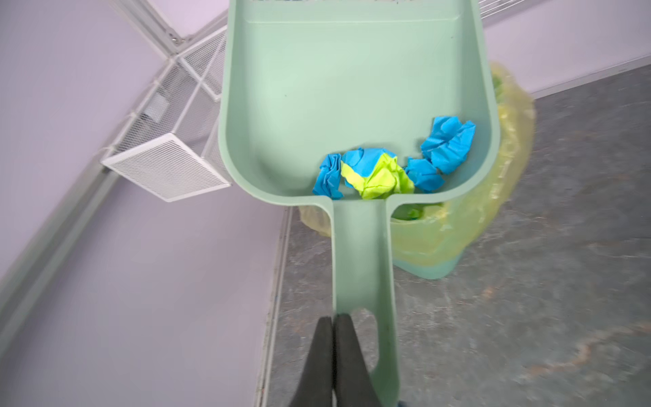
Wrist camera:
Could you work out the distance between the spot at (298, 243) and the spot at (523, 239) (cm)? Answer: 45.7 cm
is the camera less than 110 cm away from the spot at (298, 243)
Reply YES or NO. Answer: YES
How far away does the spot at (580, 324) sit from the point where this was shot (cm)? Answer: 31.1 cm
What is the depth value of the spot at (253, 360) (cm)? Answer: 51.4 cm
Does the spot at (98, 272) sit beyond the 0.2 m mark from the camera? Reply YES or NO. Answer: YES
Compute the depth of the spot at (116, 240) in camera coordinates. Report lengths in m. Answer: 0.344 m
